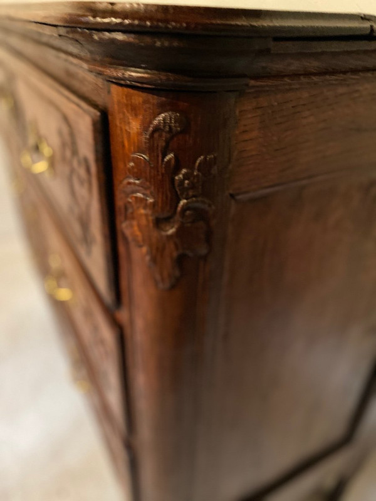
* **range to the brass drawer pull at <53, 281>:** 895 mm.
* **direct distance the brass drawer pull at <53, 281>–the brass handle backplate at <38, 153>:** 245 mm.
* **the brass handle backplate at <38, 153> observed depth:** 724 mm.
